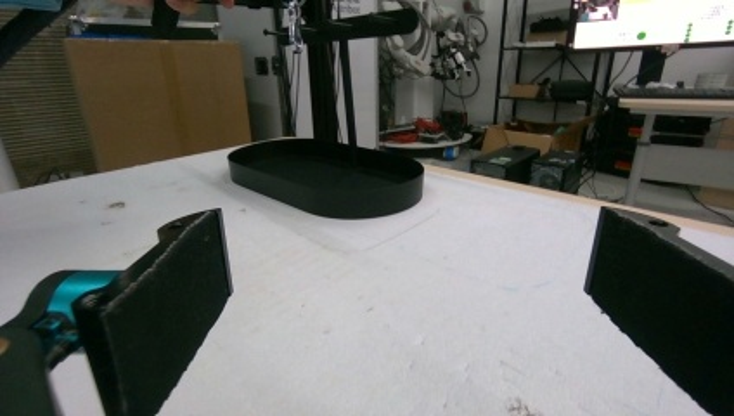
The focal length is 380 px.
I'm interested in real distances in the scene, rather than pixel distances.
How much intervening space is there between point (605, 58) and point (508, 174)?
1.806 meters

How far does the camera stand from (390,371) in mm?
194

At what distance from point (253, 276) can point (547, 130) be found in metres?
2.871

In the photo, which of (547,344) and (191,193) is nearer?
(547,344)

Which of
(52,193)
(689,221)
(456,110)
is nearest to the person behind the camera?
(689,221)

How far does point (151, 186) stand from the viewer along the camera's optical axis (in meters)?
0.496

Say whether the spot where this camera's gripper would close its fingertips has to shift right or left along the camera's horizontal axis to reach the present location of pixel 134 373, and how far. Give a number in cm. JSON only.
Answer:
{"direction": "left", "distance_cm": 4.3}

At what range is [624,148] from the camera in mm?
2375

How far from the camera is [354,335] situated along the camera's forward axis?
0.221 m

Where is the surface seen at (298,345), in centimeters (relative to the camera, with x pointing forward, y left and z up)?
(21.4, 3.9, -7.9)

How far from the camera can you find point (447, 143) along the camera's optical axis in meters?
3.189

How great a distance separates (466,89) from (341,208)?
354.8cm

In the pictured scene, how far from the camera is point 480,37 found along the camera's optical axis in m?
3.366

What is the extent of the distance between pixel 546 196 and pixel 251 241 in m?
0.316

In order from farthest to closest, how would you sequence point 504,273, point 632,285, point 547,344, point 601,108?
point 601,108
point 504,273
point 547,344
point 632,285

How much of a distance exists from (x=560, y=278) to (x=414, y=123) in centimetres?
313.7

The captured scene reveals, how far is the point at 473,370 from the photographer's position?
19.4 centimetres

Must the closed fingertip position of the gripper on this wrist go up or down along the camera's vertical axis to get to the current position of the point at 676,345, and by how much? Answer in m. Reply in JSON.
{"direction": "down", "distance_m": 0.018}

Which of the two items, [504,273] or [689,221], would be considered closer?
[504,273]

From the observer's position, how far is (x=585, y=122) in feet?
8.071

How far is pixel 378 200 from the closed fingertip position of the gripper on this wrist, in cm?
26.1

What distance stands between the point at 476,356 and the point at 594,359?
0.061 metres

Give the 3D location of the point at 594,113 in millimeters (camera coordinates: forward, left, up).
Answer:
(2686, -1637, 673)

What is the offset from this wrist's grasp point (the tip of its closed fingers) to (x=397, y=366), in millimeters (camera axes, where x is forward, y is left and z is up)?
(85, -7, -77)

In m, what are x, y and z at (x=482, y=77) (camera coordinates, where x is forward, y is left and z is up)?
(3.479, -1.069, 1.205)

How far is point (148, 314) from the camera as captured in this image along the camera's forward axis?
5.8 centimetres

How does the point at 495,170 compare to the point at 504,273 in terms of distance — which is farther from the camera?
the point at 495,170
